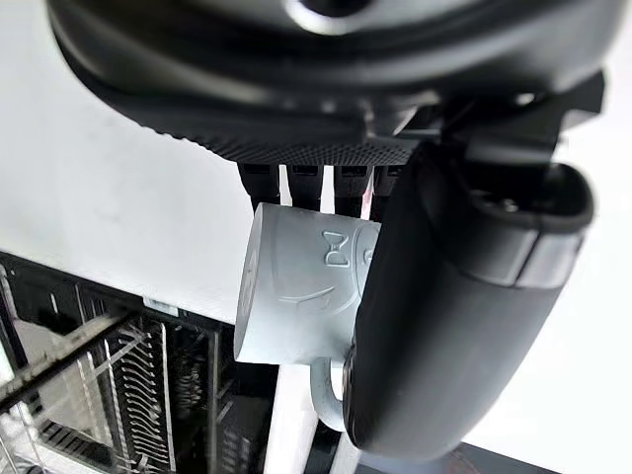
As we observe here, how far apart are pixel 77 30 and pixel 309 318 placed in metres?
0.092

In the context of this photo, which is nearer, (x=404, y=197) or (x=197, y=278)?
(x=404, y=197)

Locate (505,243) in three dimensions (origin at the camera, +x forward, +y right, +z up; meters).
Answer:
(0.041, 0.024, 0.001)

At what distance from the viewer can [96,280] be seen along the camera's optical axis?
1.500 ft

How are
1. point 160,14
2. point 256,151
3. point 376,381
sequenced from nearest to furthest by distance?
point 160,14 → point 376,381 → point 256,151

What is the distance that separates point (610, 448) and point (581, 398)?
4.65 inches

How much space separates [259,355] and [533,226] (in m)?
0.102

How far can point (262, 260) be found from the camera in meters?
0.107

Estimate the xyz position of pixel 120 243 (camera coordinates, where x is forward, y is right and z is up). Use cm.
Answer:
(41.6, -29.9, 1.3)

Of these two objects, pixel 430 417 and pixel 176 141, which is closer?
pixel 430 417

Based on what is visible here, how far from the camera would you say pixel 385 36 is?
0.128ft

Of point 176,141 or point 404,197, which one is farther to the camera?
point 176,141

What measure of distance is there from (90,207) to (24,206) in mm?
130

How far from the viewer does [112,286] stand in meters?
0.454

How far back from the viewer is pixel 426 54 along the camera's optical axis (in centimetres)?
4.0

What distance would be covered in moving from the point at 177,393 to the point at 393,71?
2.068 feet

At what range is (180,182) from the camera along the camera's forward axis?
0.355 meters

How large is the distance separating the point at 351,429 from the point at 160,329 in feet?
1.601

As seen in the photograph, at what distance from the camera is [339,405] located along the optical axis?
0.336 ft

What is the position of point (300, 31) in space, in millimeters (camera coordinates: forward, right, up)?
(40, -4, 30)

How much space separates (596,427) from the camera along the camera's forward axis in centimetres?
44.2

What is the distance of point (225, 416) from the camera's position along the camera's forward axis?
0.517 meters

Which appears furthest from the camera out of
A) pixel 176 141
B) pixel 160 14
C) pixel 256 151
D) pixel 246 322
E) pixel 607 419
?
pixel 607 419
